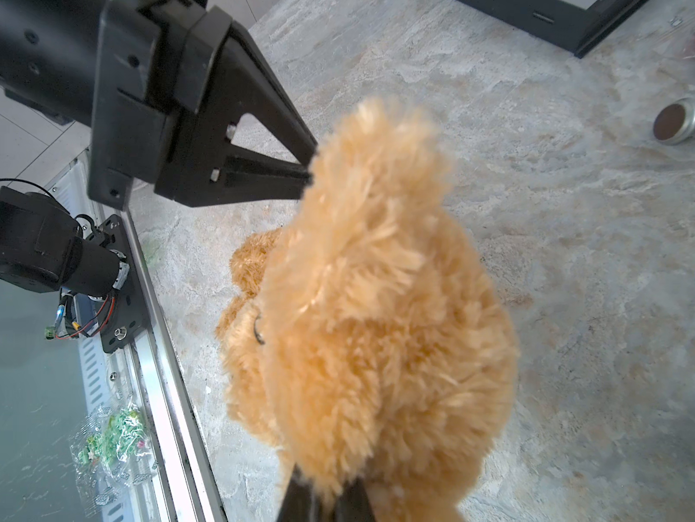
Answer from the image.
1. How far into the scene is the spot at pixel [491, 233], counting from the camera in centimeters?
28.4
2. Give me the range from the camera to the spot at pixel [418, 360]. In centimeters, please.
7.8
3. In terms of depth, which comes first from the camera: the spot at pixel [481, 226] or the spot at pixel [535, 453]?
spot at pixel [535, 453]
